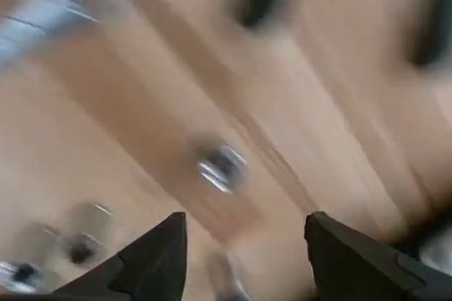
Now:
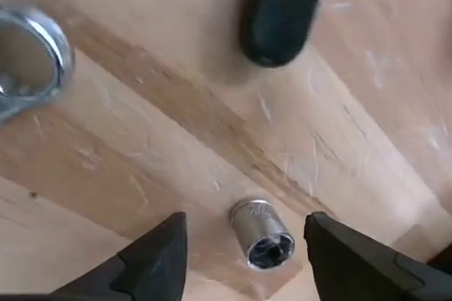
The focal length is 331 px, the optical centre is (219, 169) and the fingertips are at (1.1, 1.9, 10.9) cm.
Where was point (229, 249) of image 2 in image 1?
[202, 183]
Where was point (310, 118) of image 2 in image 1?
[283, 87]
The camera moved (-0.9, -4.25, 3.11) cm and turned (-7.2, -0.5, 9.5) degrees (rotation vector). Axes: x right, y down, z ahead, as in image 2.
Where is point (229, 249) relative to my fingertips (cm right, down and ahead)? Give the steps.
In image 1: (202, 183)
Lens distortion: small
Without the rotation = (202, 183) rotated by (7.2, 0.5, -9.5) degrees = (204, 144)
Parallax in y = 144 - 249 = -105 px
Pixels from centre = 144 - 169 = -25 px
Depth = (focal length × move down - pixels from centre × move ahead) / parallax = (331 × (-4.25) - (-25) × 3.11) / (-105) = (-1406.75 - (-77.75)) / (-105) = -1329 / (-105) = 12.7 cm
Right of the camera = (x - centre x) × depth / focal length = (229 - 219) × 12.7 / 331 = 0.4 cm
Down from the camera = (y - centre y) × depth / focal length = (249 - 169) × 12.7 / 331 = 3.1 cm
Offset = (right, down, depth) - fingertips = (0.4, 3.1, 12.7) - (1.1, 1.9, 10.9) = (-0.7, 1.2, 1.8) cm
Between the fingers? maybe
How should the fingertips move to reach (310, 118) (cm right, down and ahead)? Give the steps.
In image 1: (283, 87)
Lens distortion: small
Without the rotation = (283, 87) rotated by (7.2, 0.5, -9.5) degrees = (270, 31)
Parallax in y = 31 - 118 = -87 px
Pixels from centre = 31 - 169 = -138 px
Depth = (focal length × move down - pixels from centre × move ahead) / parallax = (331 × (-4.25) - (-138) × 3.11) / (-87) = (-1406.75 - (-429.18)) / (-87) = -977.57 / (-87) = 11.2 cm
Right of the camera = (x - centre x) × depth / focal length = (310 - 219) × 11.2 / 331 = 3.1 cm
Down from the camera = (y - centre y) × depth / focal length = (118 - 169) × 11.2 / 331 = -1.7 cm
Offset = (right, down, depth) - fingertips = (3.1, -1.7, 11.2) - (1.1, 1.9, 10.9) = (2.0, -3.6, 0.3) cm
Between the fingers? no
